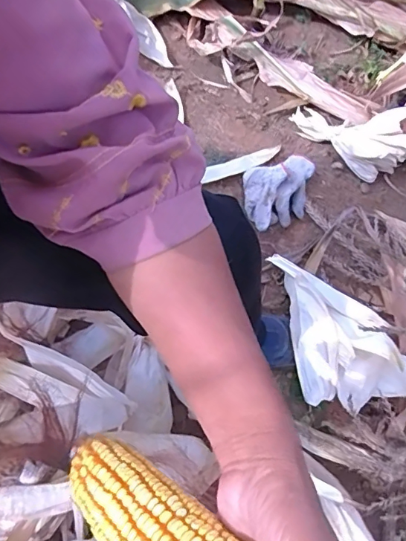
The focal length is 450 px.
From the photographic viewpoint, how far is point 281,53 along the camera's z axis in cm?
102.5

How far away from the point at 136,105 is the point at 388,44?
0.943 metres

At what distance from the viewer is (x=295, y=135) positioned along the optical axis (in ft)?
3.105

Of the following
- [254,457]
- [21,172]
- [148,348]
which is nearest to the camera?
[254,457]

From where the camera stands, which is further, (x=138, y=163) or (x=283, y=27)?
(x=283, y=27)

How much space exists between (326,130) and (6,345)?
680mm

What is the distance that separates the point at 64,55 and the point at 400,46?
0.964m

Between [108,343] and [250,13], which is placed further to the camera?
[250,13]

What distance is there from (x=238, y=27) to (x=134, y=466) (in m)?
0.928

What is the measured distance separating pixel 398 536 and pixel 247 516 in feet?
1.429

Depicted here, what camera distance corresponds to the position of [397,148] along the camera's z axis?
0.794 meters

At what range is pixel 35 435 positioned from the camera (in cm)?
50.4

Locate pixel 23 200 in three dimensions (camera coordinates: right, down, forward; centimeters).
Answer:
(-10.8, -4.3, 28.8)

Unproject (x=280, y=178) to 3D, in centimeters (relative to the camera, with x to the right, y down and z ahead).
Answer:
(14.7, -17.1, 82.0)

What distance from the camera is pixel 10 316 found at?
2.157 feet

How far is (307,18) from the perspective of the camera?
1.042 m

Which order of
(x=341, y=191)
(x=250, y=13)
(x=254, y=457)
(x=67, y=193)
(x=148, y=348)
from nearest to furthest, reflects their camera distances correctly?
(x=254, y=457)
(x=67, y=193)
(x=148, y=348)
(x=341, y=191)
(x=250, y=13)

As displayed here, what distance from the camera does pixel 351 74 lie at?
978 millimetres

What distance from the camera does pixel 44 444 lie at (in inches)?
20.21

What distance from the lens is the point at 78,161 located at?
0.247 m

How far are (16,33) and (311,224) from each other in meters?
0.673

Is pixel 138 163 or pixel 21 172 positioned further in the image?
pixel 21 172

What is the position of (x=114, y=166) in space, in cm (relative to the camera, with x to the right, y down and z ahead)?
(-4.6, -5.6, 24.8)
